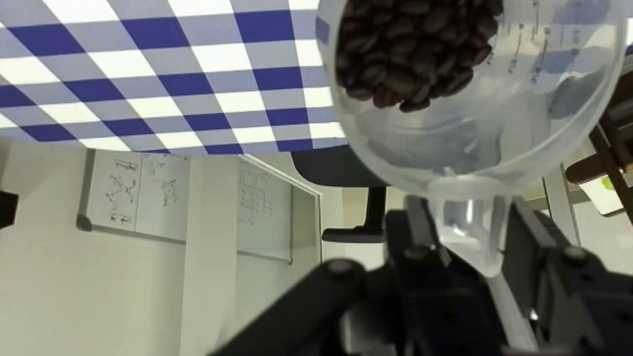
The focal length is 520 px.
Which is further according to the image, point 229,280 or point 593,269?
point 229,280

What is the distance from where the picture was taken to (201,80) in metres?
0.486

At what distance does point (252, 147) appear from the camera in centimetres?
62.9

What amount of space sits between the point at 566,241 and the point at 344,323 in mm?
65

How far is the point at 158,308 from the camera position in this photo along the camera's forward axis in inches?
77.45

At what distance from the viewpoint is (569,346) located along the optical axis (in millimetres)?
100

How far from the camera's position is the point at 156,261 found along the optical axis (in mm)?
1941

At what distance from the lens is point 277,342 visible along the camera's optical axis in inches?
3.87

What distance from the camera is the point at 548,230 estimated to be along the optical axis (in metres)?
0.137

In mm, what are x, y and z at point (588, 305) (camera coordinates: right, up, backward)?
(52, -25, -95)

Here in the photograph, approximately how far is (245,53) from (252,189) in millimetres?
2073

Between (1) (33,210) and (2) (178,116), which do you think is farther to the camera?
(1) (33,210)

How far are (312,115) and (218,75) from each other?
0.385 ft

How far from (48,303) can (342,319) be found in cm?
170.9

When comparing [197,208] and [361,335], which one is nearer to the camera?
[361,335]

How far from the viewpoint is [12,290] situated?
149.9cm

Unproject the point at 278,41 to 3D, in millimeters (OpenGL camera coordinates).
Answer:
(-31, 113, -433)
